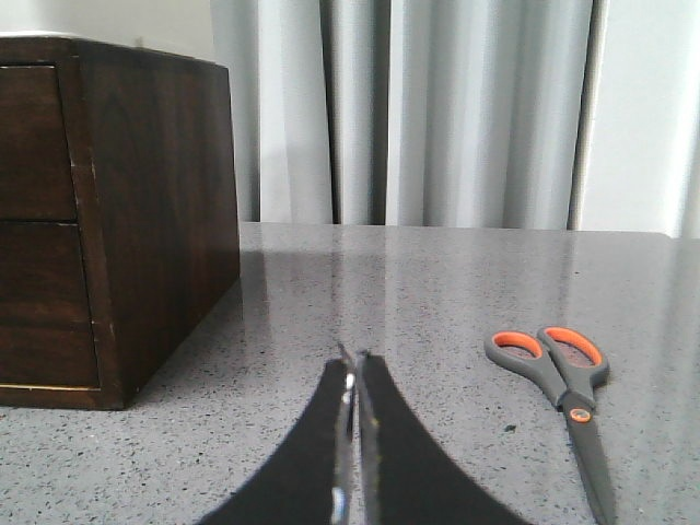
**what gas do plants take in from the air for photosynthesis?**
carbon dioxide

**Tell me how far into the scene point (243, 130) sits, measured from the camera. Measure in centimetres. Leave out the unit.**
77.4

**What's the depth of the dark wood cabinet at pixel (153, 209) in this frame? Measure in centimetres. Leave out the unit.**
34.6

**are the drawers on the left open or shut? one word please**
shut

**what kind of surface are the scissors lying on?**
They're on a grey speckled countertop or table.

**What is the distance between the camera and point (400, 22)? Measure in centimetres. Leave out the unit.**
67.2

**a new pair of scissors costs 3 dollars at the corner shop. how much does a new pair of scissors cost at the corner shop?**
3 dollars

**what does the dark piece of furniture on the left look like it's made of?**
dark brown wood

